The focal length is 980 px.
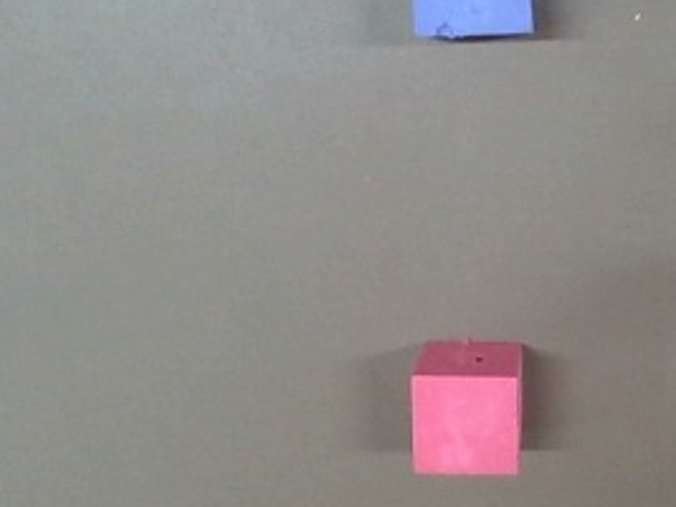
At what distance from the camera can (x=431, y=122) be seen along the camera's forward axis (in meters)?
0.575

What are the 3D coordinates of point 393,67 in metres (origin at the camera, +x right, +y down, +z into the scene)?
(0.033, -0.108, 0.573)

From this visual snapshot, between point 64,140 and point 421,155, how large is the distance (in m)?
0.214

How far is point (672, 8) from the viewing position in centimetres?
53.1

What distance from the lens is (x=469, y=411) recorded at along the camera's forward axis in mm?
552

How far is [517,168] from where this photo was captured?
0.570m

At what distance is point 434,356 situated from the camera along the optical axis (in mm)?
583

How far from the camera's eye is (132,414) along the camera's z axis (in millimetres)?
656

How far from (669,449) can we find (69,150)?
40.8 cm

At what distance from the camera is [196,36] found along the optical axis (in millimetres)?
595

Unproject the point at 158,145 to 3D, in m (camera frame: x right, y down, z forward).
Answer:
(-0.104, -0.065, 0.614)

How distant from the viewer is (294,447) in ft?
2.095

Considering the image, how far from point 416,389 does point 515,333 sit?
0.255 ft

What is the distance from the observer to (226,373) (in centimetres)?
63.7

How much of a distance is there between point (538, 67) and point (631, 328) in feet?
0.547

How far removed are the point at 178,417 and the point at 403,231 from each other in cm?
18.8

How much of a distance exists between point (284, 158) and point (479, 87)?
0.406ft

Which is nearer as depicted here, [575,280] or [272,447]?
[575,280]

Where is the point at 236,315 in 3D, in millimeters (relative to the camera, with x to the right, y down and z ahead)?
(-59, 38, 627)
